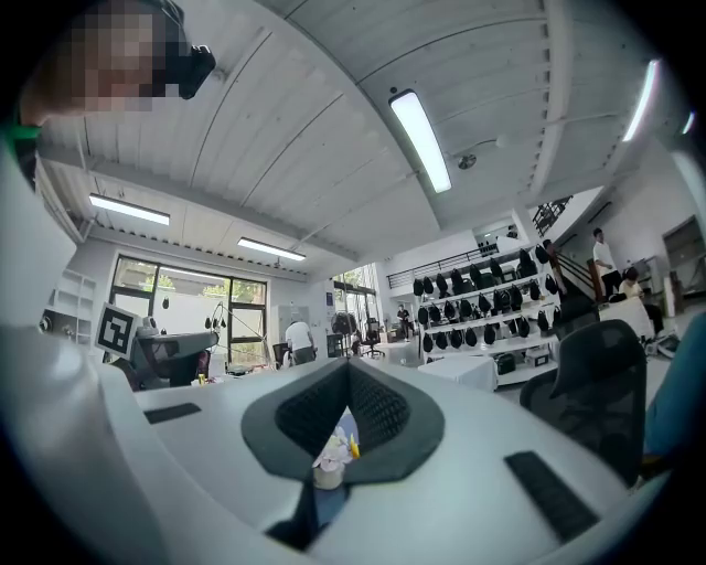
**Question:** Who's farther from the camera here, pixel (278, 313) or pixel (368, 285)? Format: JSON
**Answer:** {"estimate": "pixel (368, 285)"}

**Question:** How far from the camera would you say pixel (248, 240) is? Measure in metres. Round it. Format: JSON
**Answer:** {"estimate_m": 2.2}

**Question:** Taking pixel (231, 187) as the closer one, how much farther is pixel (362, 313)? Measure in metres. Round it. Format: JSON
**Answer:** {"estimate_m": 4.0}

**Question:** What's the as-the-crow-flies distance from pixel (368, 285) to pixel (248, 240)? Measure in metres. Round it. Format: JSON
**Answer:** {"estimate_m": 4.5}

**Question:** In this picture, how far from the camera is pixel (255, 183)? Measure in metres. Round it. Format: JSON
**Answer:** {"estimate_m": 1.7}

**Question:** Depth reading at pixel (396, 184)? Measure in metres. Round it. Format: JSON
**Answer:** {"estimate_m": 1.9}

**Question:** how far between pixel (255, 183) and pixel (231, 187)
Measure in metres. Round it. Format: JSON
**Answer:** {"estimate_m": 0.3}

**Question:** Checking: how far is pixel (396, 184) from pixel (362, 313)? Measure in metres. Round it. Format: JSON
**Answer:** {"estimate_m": 4.4}

